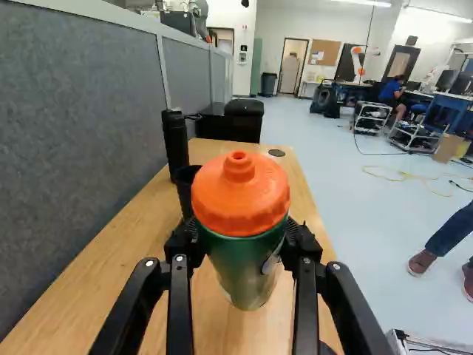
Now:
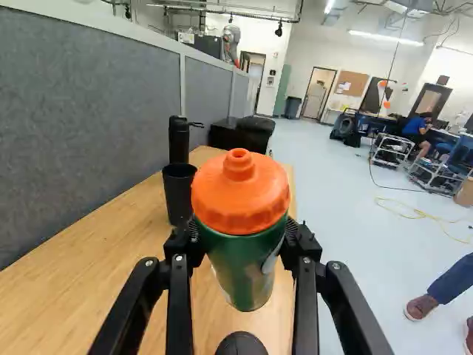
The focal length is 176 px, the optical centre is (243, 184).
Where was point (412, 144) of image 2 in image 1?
[390, 109]
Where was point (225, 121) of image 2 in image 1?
[210, 108]
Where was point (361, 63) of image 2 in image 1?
[332, 29]
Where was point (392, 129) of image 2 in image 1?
[369, 95]
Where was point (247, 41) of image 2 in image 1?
[212, 15]
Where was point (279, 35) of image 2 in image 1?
[246, 5]
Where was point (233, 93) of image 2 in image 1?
[212, 75]
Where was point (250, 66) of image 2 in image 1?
[219, 43]
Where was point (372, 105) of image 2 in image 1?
[346, 73]
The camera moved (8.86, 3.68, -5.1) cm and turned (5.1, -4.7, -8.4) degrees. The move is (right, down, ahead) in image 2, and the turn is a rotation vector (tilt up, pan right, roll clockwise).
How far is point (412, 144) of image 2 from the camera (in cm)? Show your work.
Match in image 1: (390, 109)
Lens distortion: small
Without the rotation = (390, 109) rotated by (-5.1, 4.7, 8.4) degrees = (420, 146)
Disparity in x = 420 - 412 = 8 px, too small to triangulate
Depth by eye ≈ 336.7 cm
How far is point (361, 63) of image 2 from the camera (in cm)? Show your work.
Match in image 1: (332, 29)
Lens distortion: small
Without the rotation = (332, 29) rotated by (-5.1, 4.7, 8.4) degrees = (365, 63)
Disparity in x = 365 - 361 = 4 px, too small to triangulate
Depth by eye ≈ 566.0 cm
